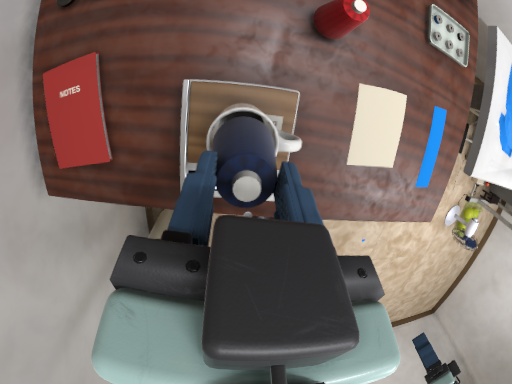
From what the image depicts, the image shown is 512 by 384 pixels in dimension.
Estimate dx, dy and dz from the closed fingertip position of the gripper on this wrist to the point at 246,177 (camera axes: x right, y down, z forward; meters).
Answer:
(0.001, 0.005, -0.019)

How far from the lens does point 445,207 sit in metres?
1.55

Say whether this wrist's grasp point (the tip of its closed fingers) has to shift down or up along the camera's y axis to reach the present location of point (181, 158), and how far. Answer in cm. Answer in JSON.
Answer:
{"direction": "up", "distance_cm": 3.9}

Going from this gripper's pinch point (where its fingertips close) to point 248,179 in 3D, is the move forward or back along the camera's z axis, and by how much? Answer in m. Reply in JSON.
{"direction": "back", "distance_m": 0.018}

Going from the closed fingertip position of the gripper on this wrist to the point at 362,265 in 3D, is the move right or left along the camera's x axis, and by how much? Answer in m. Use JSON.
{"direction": "right", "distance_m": 0.048}

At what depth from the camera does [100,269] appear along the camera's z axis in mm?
693

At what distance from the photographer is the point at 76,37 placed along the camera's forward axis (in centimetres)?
24.9

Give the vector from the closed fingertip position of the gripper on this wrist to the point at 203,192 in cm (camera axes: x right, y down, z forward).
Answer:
(-2.0, 1.4, -4.7)

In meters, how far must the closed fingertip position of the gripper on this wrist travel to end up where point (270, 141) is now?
0.05

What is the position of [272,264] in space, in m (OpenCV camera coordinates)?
(0.004, 0.016, 0.046)

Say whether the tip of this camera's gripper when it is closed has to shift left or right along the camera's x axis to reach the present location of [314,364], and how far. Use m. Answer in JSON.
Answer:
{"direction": "right", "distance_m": 0.021}

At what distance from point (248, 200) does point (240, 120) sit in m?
0.09

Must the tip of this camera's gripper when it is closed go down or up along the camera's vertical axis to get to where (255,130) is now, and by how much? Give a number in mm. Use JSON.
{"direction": "up", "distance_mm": 38}

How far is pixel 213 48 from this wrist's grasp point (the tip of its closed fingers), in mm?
267

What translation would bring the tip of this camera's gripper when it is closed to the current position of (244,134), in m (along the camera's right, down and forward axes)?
(-0.002, -0.031, 0.012)

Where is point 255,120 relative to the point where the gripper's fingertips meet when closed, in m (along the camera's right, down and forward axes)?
(0.006, -0.056, 0.052)

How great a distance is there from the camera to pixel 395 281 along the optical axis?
1939 mm

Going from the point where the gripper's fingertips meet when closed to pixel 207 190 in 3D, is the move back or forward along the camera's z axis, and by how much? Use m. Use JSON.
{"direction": "back", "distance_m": 0.045}

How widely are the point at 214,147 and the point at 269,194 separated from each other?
70 millimetres

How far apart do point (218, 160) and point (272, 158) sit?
0.126ft
